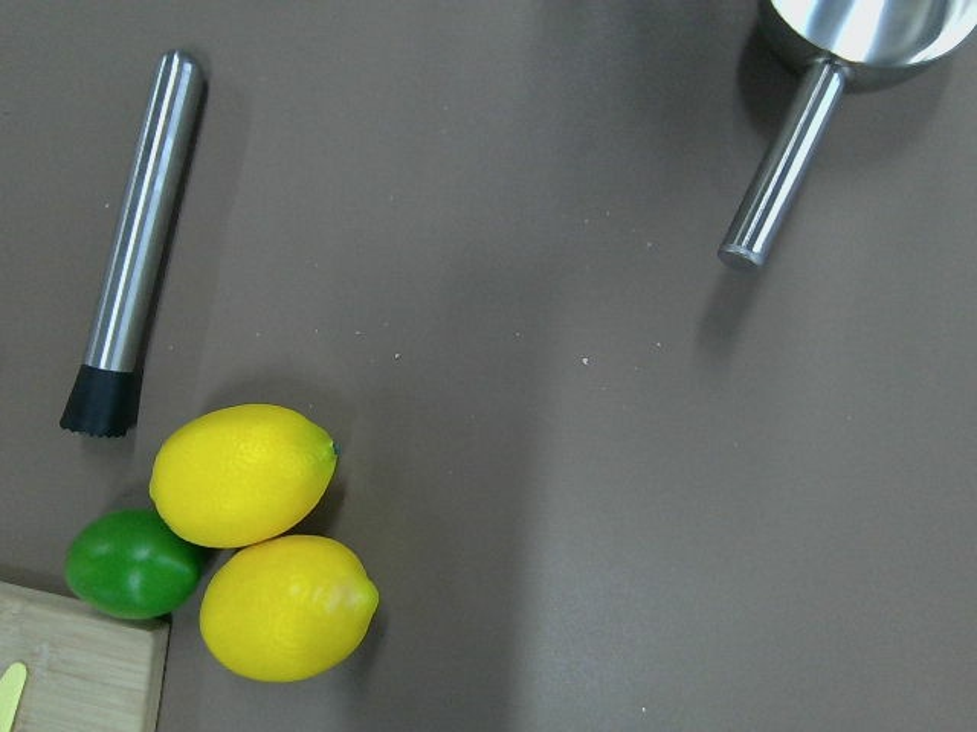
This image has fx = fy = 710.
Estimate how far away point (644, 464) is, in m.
0.350
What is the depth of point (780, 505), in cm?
34.1
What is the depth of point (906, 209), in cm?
33.5
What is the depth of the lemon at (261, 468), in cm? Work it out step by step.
True span ~ 8.4 cm
Opposite edges: (155, 499), (334, 448)
Apparent span = sqrt((334 - 155)**2 + (499 - 448)**2) = 186 px
Depth = focal length * true span / apparent span = 710 * 8.4 / 186 = 32.1 cm
